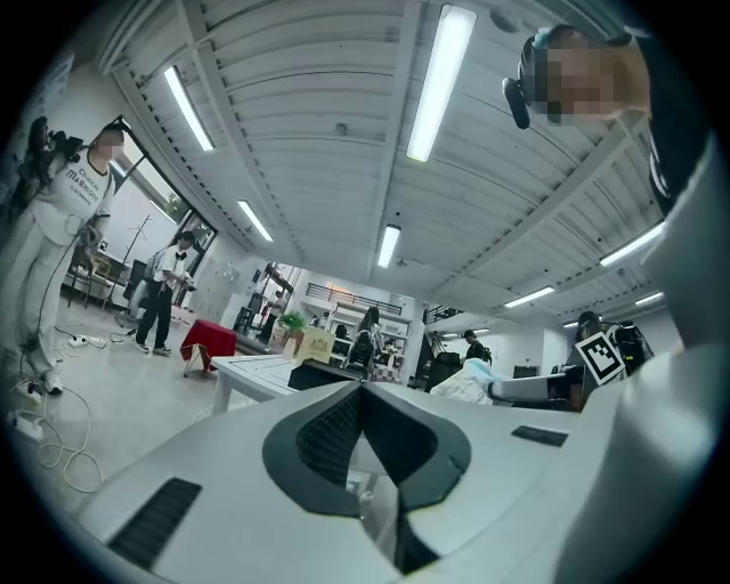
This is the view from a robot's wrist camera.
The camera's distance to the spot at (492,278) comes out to 3.27 m.
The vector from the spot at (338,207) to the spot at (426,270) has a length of 2.37 m.
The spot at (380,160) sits 1.73 m from the camera.
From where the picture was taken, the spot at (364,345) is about 2.20 m away.
